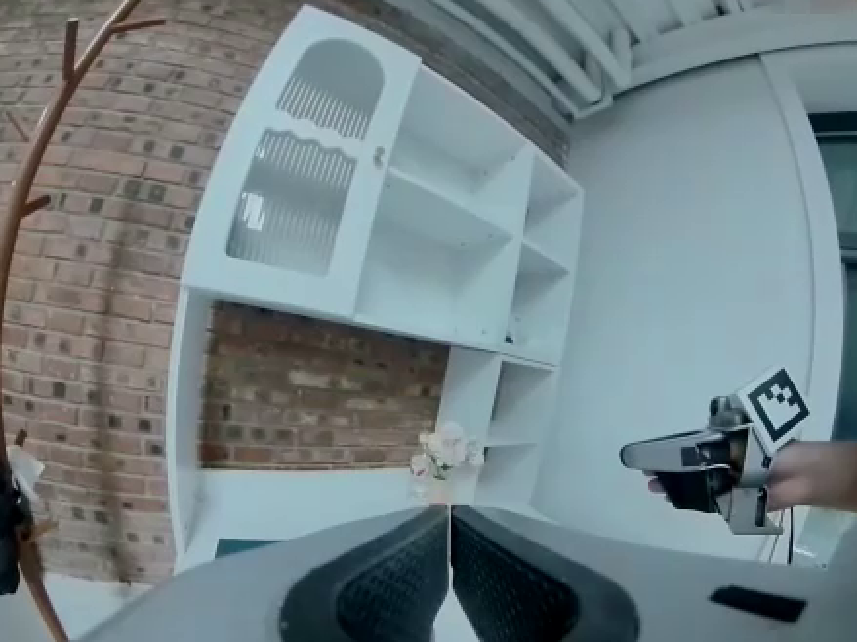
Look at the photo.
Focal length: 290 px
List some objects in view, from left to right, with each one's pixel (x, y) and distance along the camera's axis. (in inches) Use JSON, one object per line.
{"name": "white cabinet", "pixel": [354, 182], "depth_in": 19.2}
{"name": "white vase", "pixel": [428, 490], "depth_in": 31.5}
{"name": "white flower bouquet", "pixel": [446, 449], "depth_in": 27.7}

